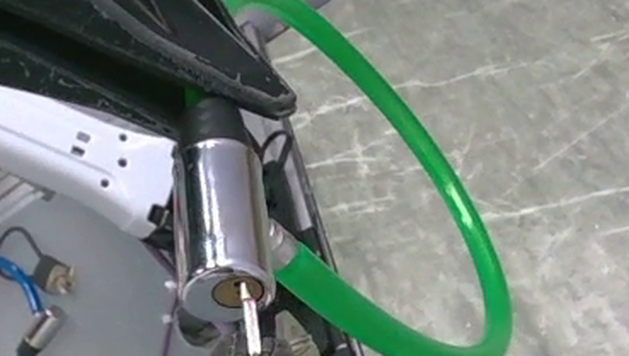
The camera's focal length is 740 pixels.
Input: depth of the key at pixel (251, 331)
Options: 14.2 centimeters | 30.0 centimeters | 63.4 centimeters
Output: 14.2 centimeters
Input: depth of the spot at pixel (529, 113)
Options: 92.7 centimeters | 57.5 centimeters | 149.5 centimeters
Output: 57.5 centimeters
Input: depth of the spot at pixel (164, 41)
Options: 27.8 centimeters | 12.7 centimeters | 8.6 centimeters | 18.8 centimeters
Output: 18.8 centimeters
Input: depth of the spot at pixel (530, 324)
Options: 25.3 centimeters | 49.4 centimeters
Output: 49.4 centimeters
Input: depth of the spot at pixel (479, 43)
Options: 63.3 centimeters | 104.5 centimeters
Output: 63.3 centimeters
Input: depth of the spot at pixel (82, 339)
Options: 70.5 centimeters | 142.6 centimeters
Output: 70.5 centimeters
